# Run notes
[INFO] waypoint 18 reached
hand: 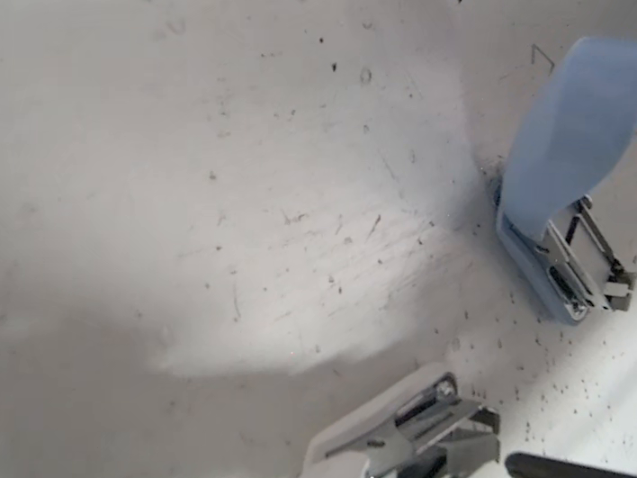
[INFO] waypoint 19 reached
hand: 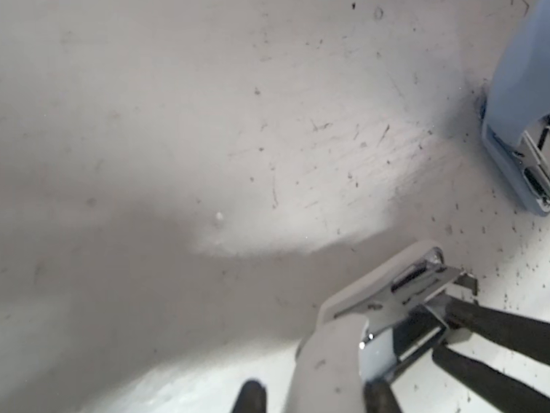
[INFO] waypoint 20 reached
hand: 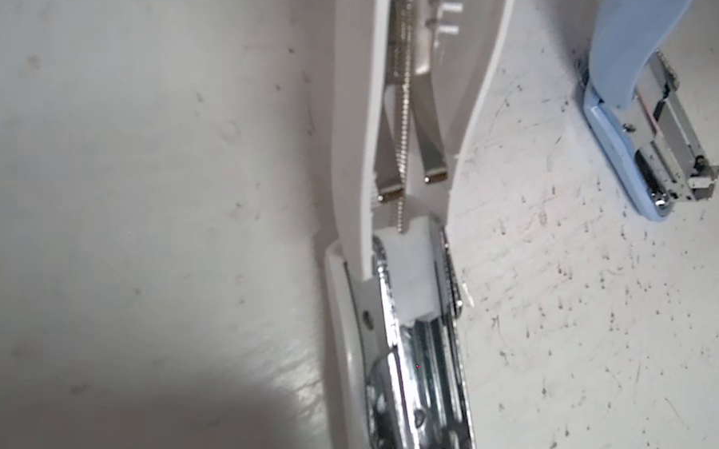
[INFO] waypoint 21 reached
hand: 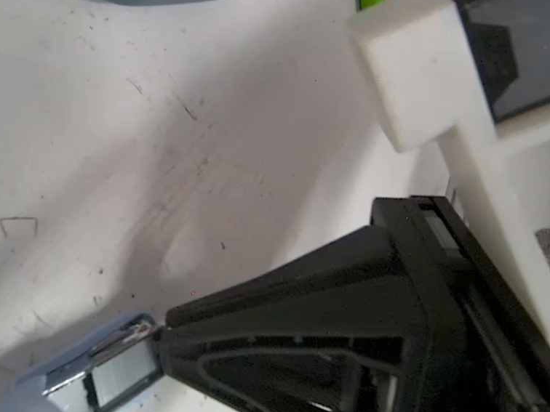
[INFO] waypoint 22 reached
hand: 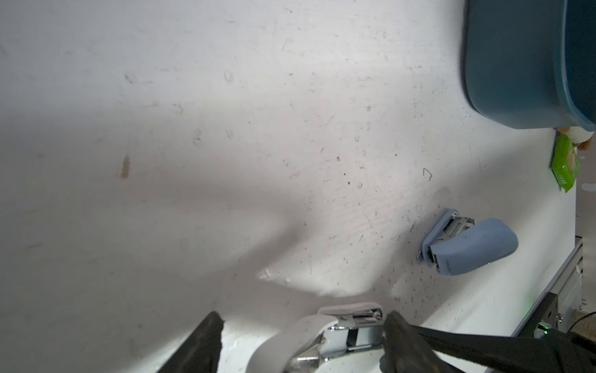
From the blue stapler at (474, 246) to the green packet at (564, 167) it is 33.4 cm.
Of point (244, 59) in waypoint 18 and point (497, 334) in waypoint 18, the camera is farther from point (497, 334) in waypoint 18.
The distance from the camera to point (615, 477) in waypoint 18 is 12.0 cm.
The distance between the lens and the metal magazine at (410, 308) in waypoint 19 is 13.8 cm.
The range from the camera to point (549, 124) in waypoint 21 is 11.6 cm.
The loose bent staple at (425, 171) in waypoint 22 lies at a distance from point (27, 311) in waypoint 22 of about 22.9 cm.
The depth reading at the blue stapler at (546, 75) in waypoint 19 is 11.7 cm.
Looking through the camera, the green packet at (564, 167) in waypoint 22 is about 34.5 cm away.
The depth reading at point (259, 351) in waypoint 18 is 13.0 cm.
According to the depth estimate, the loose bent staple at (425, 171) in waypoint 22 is 18.8 cm from the camera.
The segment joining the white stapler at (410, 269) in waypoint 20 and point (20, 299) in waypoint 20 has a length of 6.1 cm.
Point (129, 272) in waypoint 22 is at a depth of 9.4 cm.
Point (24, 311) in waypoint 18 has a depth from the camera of 9.9 cm.
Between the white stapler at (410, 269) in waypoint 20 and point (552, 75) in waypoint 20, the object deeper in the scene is point (552, 75) in waypoint 20.
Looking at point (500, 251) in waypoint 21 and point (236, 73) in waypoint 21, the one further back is point (236, 73) in waypoint 21.
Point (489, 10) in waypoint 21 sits 10.6 cm from the camera.
